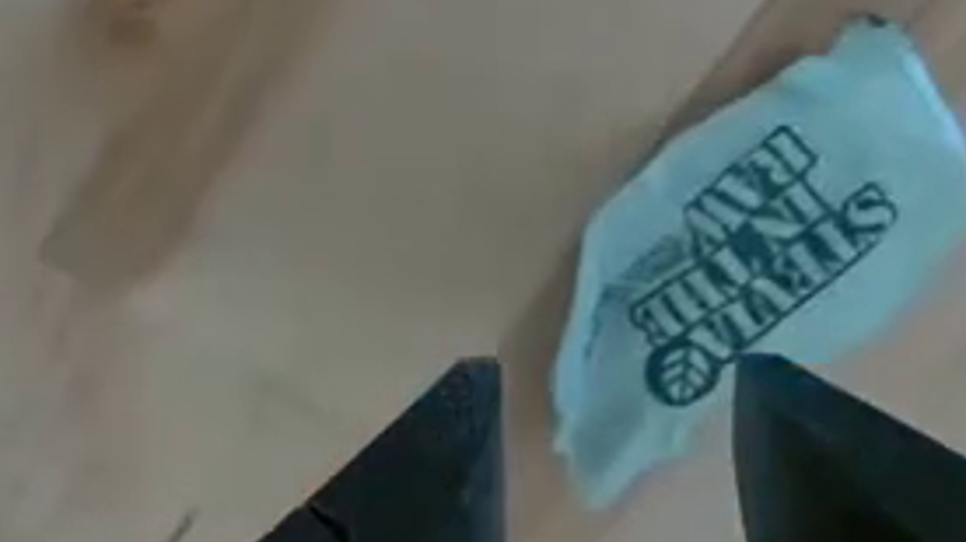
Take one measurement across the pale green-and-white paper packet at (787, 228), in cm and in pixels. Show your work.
True size: about 5.0 cm
Opposite edges: (555, 377), (953, 123)
Size in the image = sqrt((953 - 555)^2 + (377 - 123)^2) = 472 px
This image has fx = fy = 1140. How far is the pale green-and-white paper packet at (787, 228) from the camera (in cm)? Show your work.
Depth = focal length * true size / size in the image = 1140 * 5.0 / 472 = 12.1 cm
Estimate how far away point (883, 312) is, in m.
0.125
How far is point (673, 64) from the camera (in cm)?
11.7
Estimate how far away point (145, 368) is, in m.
0.117
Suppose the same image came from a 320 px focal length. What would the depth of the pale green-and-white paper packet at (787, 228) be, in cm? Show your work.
Depth = focal length * true size / size in the image = 320 * 5.0 / 472 = 3.4 cm
